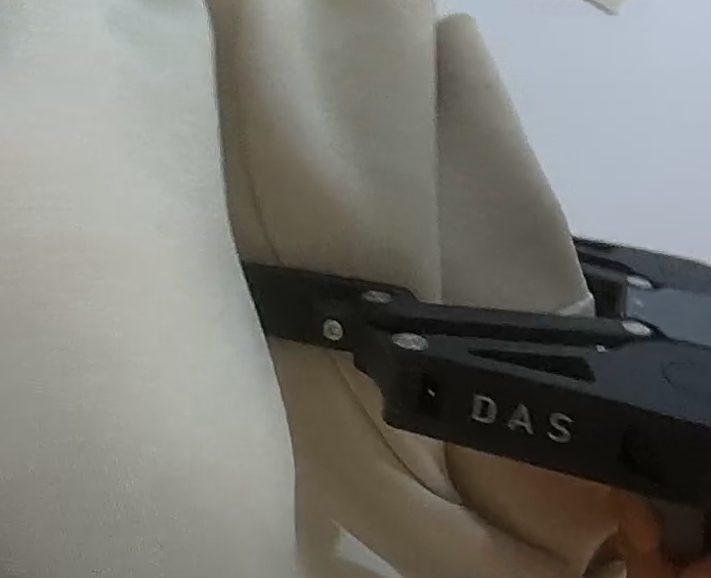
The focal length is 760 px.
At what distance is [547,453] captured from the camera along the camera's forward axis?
12.8 cm

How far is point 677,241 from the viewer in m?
1.081

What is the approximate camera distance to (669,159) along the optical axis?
109.1 centimetres

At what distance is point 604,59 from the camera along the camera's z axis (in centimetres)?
111.2

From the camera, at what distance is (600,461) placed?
0.408ft
